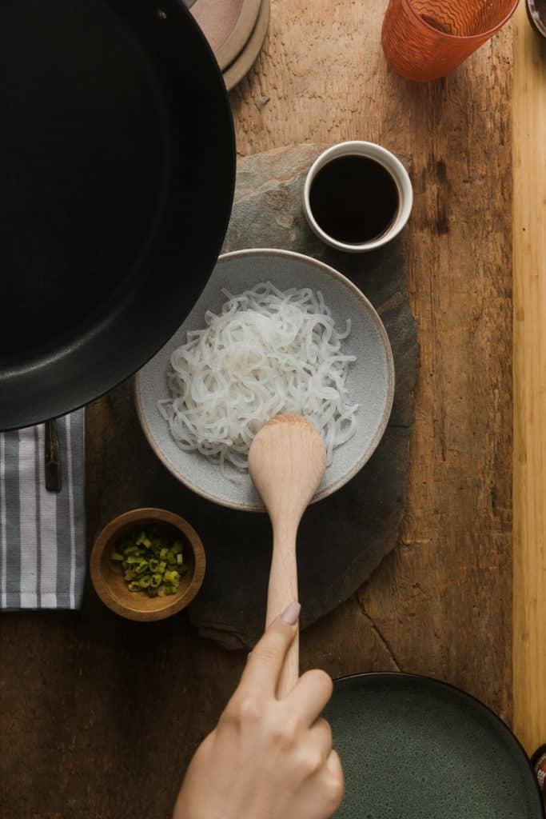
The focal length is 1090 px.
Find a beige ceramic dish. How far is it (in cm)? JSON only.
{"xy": [359, 377], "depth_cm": 75.2}
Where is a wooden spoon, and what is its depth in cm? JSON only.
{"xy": [284, 504], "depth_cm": 69.6}
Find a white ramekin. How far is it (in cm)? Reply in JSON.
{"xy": [389, 167], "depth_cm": 75.8}
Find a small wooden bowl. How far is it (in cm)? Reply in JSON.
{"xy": [113, 573], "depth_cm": 74.1}
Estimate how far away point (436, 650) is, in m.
0.79
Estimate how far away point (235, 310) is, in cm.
75.2
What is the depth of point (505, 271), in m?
0.80
